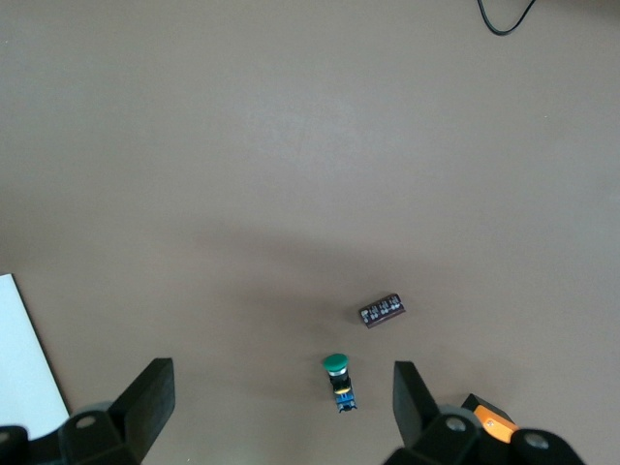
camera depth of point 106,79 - 21 in
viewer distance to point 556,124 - 21 in
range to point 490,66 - 20 in
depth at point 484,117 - 21 in
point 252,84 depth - 21 in
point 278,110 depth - 21 in
